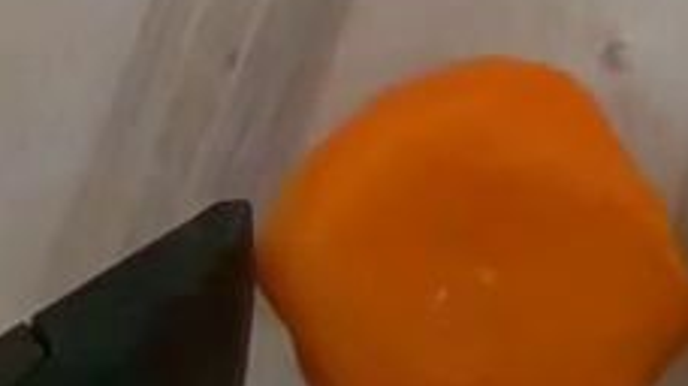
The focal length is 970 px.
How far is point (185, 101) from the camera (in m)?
0.12
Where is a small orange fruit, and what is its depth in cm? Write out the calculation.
Location: (469, 260)
Edges: (309, 384), (636, 166)
Apparent size = sqrt((636 - 309)^2 + (384 - 166)^2) = 393 px
True size: about 3.5 cm
Distance from the camera = focal length * true size / apparent size = 970 * 3.5 / 393 = 8.6 cm
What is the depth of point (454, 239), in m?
0.09
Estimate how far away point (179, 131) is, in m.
0.12
